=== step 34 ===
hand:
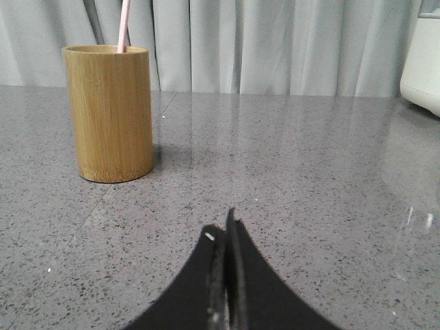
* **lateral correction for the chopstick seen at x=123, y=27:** Left.
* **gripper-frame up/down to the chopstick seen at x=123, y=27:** Up: 73 mm.
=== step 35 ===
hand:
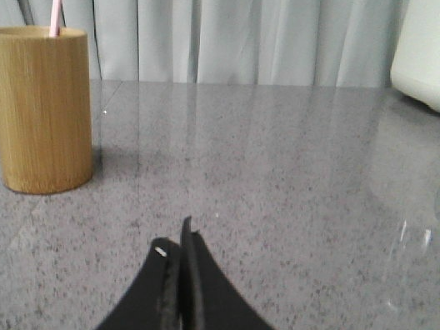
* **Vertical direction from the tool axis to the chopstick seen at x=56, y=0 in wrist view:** Up.
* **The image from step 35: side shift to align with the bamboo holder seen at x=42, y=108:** Left: 106 mm.
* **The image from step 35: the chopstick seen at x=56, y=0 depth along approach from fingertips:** 282 mm.
